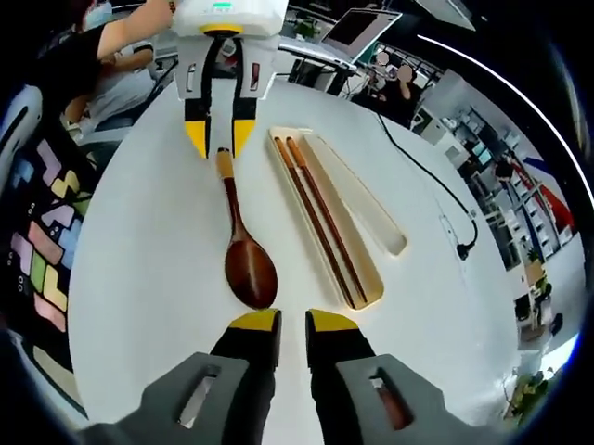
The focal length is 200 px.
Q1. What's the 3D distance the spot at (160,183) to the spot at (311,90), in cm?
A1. Roughly 49.3 cm

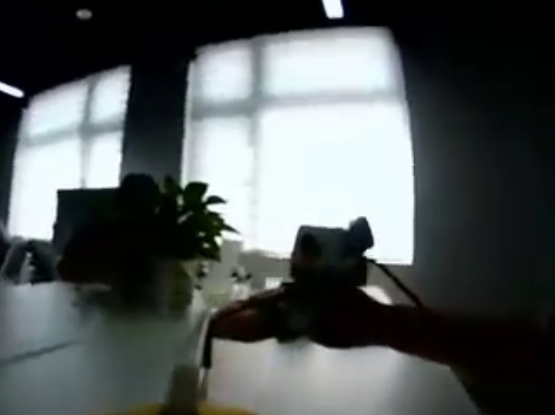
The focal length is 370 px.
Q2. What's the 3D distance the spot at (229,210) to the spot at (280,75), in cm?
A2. Roughly 113.1 cm

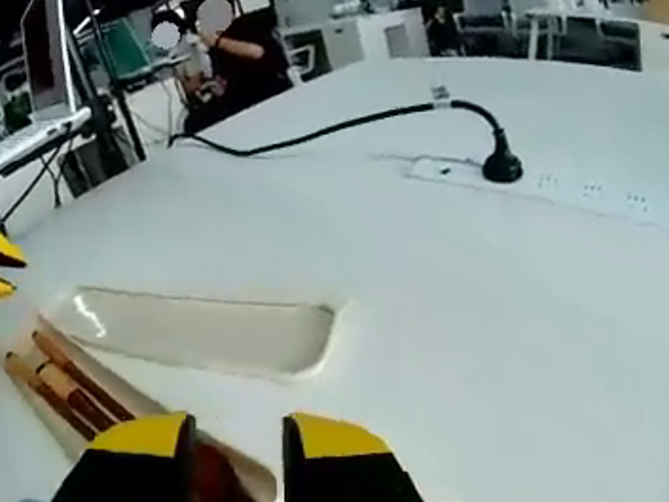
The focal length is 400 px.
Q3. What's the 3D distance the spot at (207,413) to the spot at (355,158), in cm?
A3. Roughly 30.7 cm

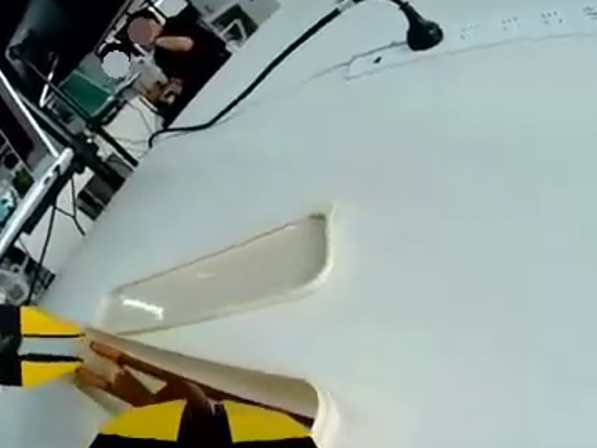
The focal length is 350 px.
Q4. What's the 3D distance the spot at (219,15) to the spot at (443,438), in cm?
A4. Roughly 366.6 cm

